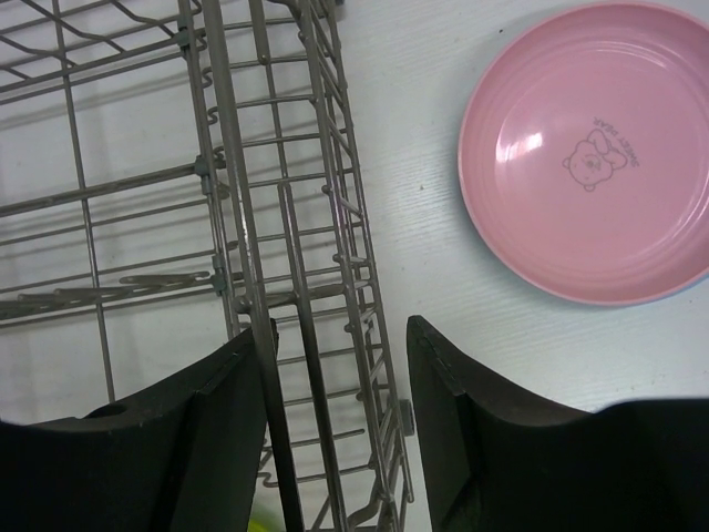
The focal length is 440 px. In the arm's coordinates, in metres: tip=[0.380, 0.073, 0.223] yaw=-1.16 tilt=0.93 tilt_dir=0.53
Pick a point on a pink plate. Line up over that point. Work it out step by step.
Pink plate: pixel (587, 150)
Where the gripper would land: (392, 305)
Gap right in the image ≈ 0.146 m
Gap up in the image ≈ 0.112 m
Image right, in the arm's axes = (cos(yaw), sin(yaw)) = (cos(-1.16), sin(-1.16)) = (0.399, -0.917)
Image up, in the arm's axes = (-sin(yaw), cos(yaw)) = (0.917, 0.399)
Move = gap right × image right + gap up × image up = 0.146 × (0.399, -0.917) + 0.112 × (0.917, 0.399) = (0.161, -0.089) m
Target = tip + move = (0.380, 0.073) + (0.161, -0.089) = (0.541, -0.016) m
Distance to move = √(0.161² + (-0.089)²) = 0.184 m
Lined up before moving (within 0.02 m)? 0.184 ≥ 0.02, so no
